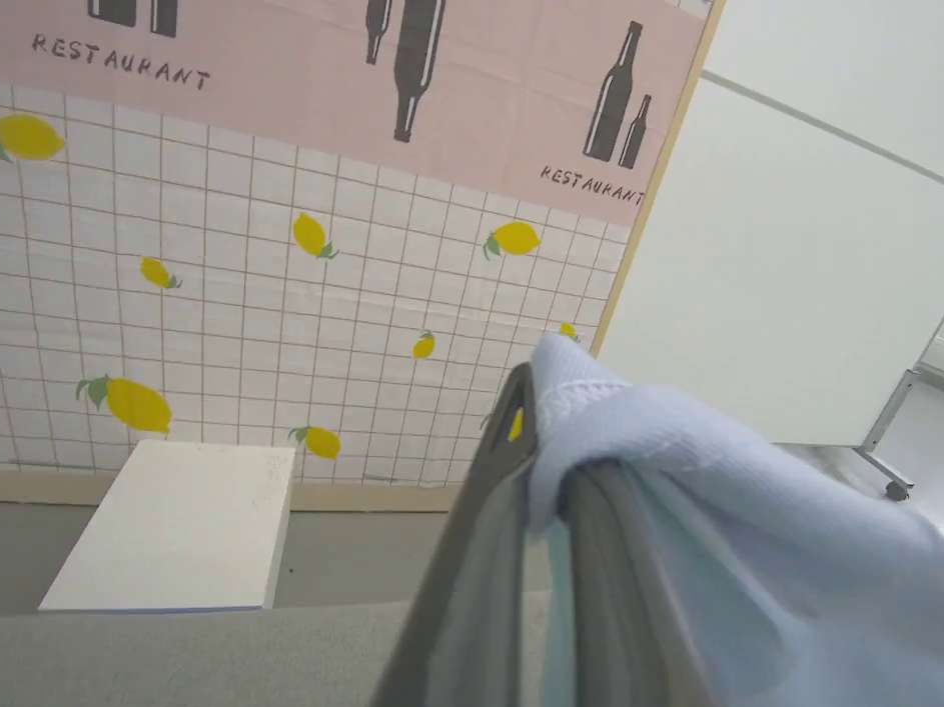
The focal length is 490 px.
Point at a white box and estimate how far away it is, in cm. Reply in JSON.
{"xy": [179, 529], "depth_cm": 61.8}
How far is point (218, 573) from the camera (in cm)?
57.8
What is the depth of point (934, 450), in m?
1.943
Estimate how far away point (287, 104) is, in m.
0.584
